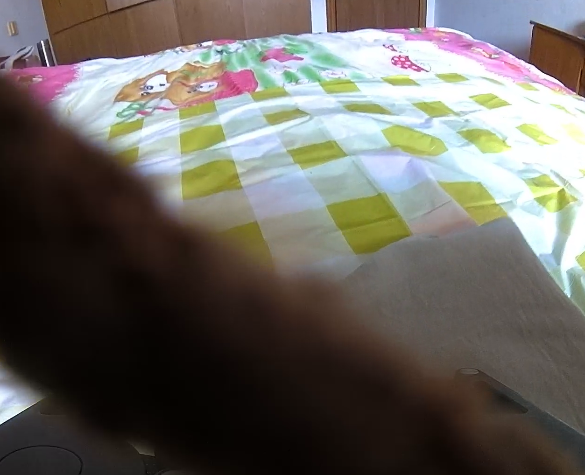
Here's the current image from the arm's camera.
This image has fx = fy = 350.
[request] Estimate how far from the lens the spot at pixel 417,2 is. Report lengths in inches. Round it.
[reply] It's roughly 96 inches from the lens.
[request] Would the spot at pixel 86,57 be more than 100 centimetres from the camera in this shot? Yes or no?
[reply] Yes.
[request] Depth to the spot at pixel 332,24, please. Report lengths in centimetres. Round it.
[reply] Depth: 249 centimetres.
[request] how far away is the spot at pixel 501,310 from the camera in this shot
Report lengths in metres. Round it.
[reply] The depth is 0.18 metres.
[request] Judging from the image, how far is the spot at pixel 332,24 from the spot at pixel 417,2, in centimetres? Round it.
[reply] approx 84 centimetres
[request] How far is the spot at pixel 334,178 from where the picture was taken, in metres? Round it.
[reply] The camera is 0.30 metres from the spot at pixel 334,178.
